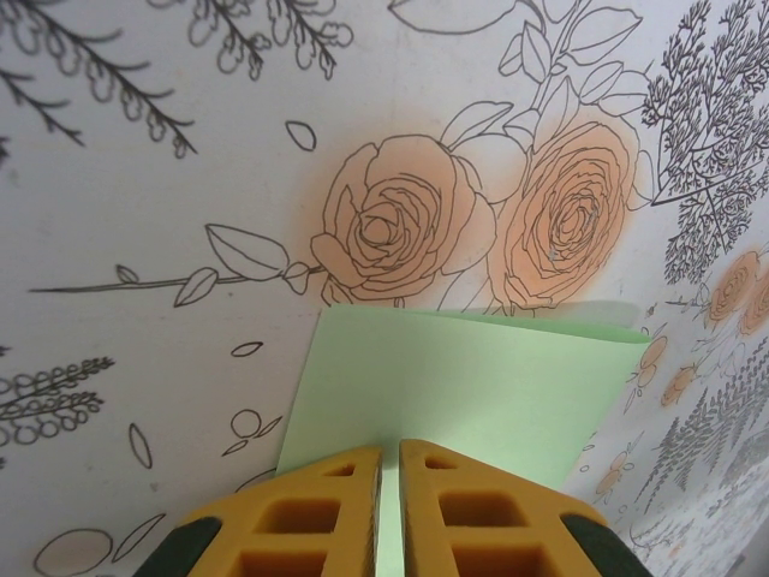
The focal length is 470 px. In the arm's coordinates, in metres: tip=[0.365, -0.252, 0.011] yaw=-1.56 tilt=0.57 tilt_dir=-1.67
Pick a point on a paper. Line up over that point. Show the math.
Paper: pixel (511, 393)
Spot straight below the gripper: (383, 458)
Error right in the image ~ 0.031 m
Error up in the image ~ 0.005 m
Image right, in the arm's axes = (cos(yaw), sin(yaw)) = (cos(-1.56), sin(-1.56)) = (0.011, -1.000)
Image up, in the arm's axes = (-sin(yaw), cos(yaw)) = (1.000, 0.011)
Move = error right * image right + error up * image up = 0.031 * (0.011, -1.000) + 0.005 * (1.000, 0.011) = (0.005, -0.031) m
Target = tip + move = (0.365, -0.252) + (0.005, -0.031) = (0.370, -0.283) m
Length of the move = sqrt(0.005**2 + (-0.031)**2) = 0.031 m
Already lined up (within 0.02 m)? 0.031 >= 0.02, so no
